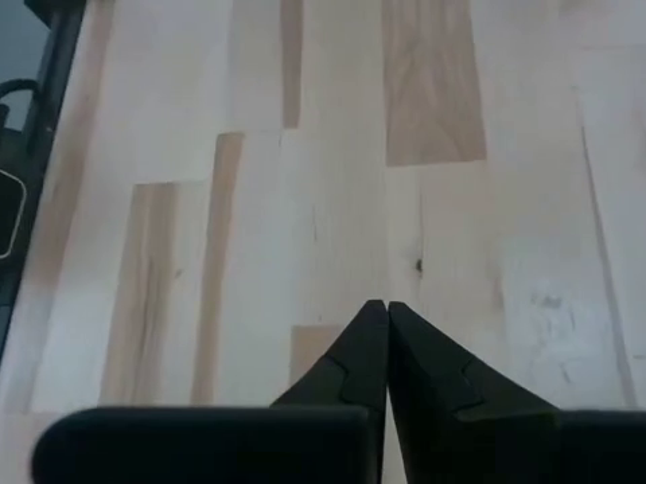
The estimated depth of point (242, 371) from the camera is 190 mm.
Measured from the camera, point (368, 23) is 236 mm away.
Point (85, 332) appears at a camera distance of 212 mm.
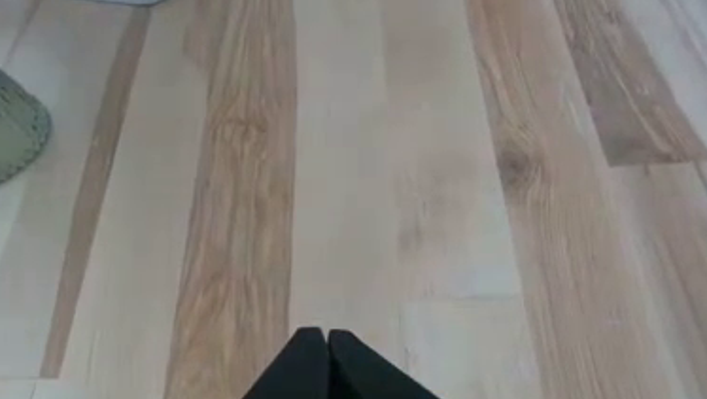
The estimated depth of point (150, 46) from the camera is 349 mm.
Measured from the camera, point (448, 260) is 249 mm away.
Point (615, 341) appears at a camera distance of 225 mm.
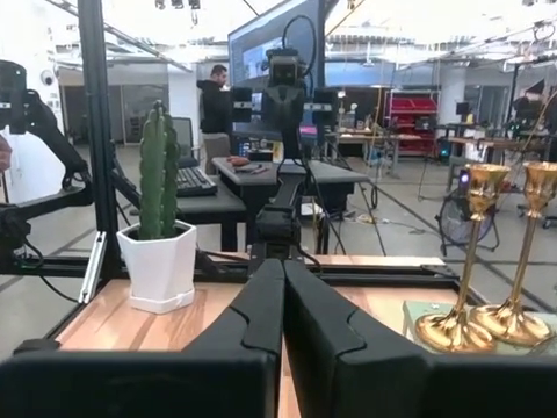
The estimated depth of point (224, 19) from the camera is 4665 mm.
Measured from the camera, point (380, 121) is 5341 mm away.
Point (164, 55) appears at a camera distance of 4685 mm.
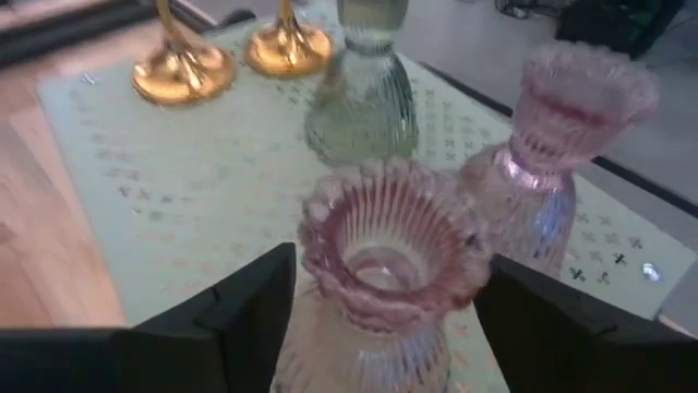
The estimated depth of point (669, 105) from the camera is 1919 mm.
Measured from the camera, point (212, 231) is 169 mm away.
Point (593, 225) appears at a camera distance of 190 mm.
